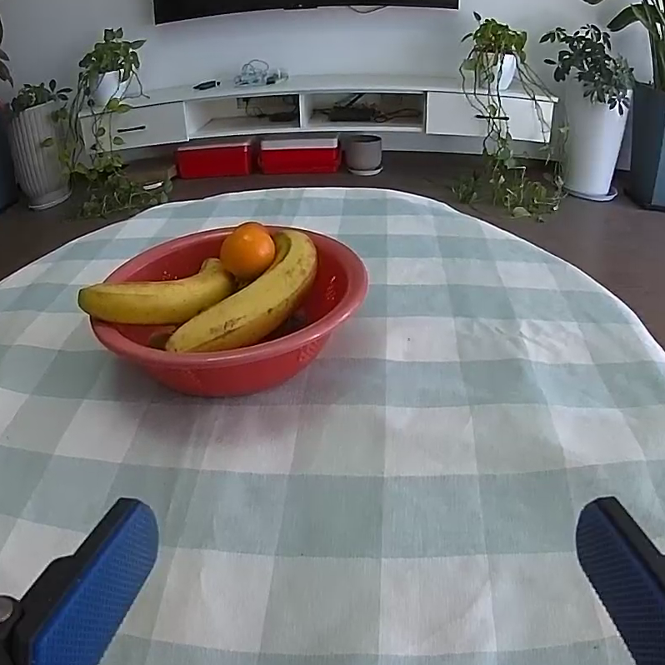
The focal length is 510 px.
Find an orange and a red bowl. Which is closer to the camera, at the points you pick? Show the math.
Orange: at (249, 249), depth ~ 35.1 cm
Red bowl: at (249, 369), depth ~ 29.8 cm
Compare the depths: 29.8 < 35.1
Closer to the camera: red bowl
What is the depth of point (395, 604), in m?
0.218
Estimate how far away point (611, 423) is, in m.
0.306
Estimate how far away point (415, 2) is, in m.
1.780
